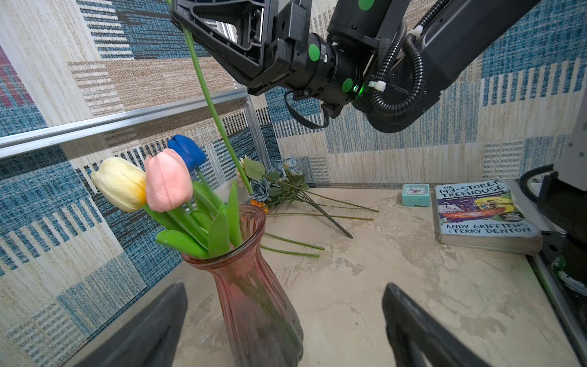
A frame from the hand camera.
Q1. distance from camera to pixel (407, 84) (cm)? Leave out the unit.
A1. 22.3

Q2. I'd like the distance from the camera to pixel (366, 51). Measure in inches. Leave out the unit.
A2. 9.3

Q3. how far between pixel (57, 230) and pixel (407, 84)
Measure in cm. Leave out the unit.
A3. 65.8

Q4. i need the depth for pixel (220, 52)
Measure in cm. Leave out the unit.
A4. 18.6

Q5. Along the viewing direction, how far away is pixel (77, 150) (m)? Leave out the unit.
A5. 0.444

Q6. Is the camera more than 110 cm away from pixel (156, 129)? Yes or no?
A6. no

